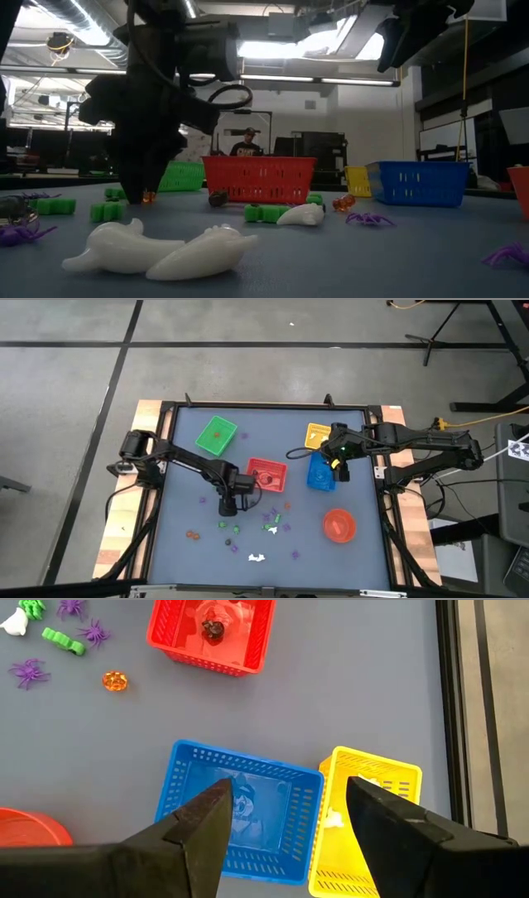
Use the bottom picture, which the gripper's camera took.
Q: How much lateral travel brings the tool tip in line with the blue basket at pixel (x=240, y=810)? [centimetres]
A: 4 cm to the left
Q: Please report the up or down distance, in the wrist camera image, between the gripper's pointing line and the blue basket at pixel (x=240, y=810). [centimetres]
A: 12 cm down
